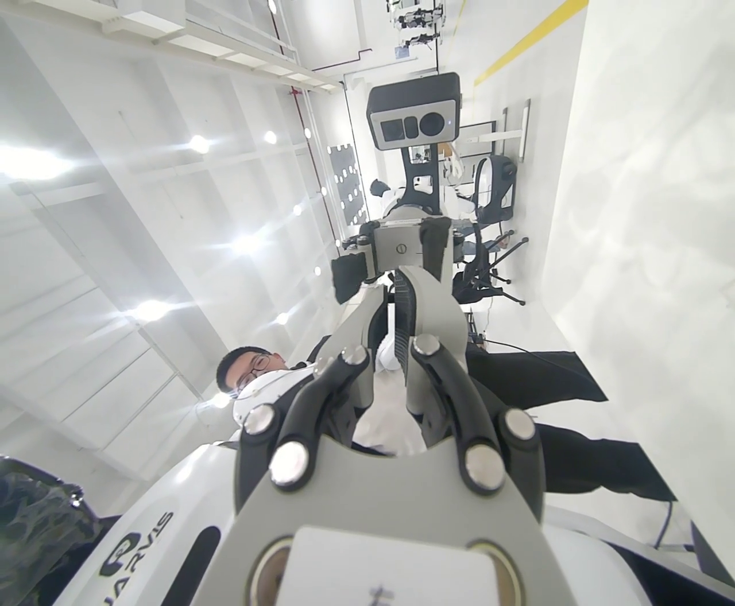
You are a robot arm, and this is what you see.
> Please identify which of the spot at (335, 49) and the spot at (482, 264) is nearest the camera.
The spot at (482, 264)
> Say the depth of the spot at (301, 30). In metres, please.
About 5.58 meters
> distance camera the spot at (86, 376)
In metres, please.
About 2.63 meters
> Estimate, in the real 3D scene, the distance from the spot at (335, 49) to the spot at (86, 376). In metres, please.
About 7.14 meters
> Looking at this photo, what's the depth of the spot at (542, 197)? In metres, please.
About 2.08 meters
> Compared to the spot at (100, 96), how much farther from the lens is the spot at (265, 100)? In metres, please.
About 2.10 meters
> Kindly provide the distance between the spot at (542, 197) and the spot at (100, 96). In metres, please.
About 4.65 meters
